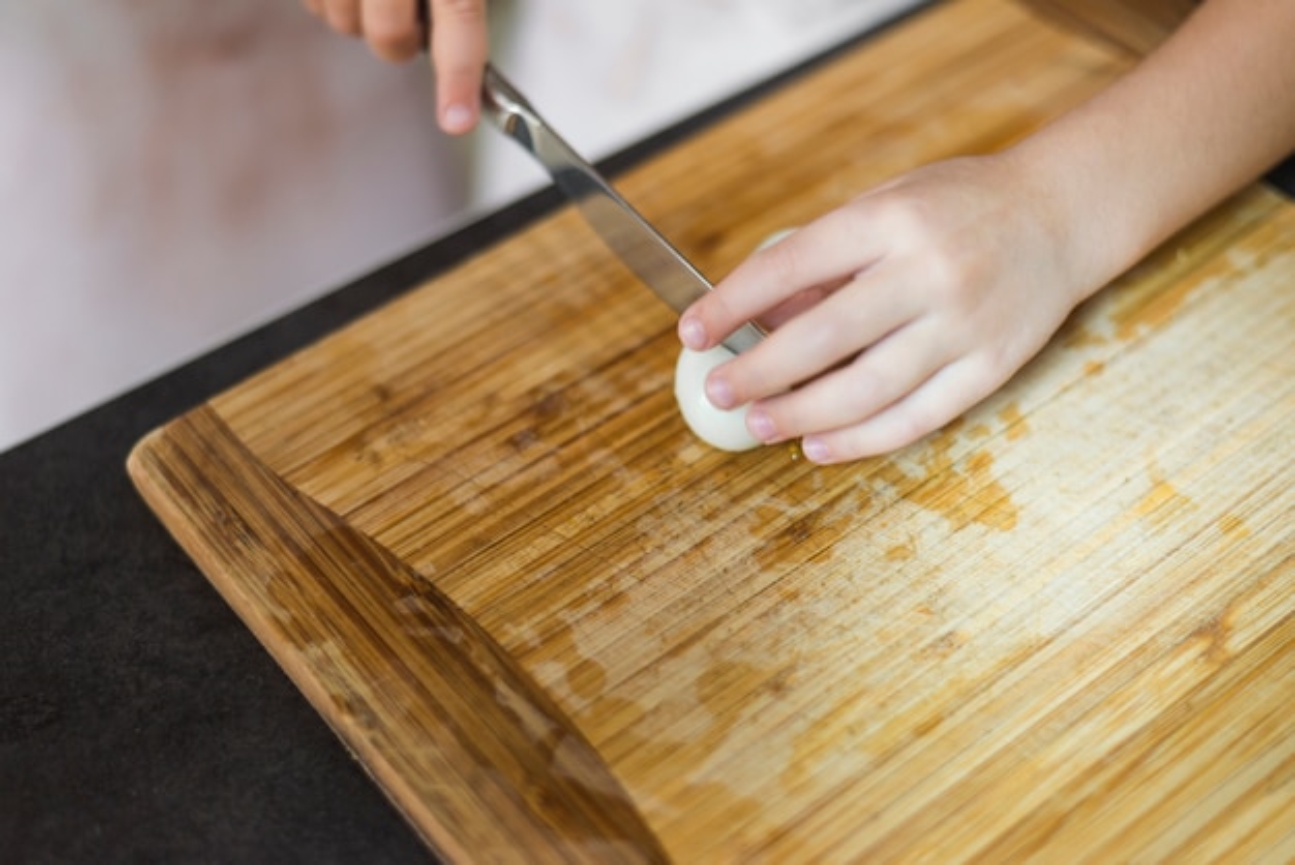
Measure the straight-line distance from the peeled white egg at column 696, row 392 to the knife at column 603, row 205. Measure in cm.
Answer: 6.0cm or so.
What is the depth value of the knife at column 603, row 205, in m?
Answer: Its depth is about 0.531m.
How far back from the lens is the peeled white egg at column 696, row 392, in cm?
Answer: Roughly 50.4cm from the viewpoint.
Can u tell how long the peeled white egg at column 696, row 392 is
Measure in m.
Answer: Maybe 0.053m.
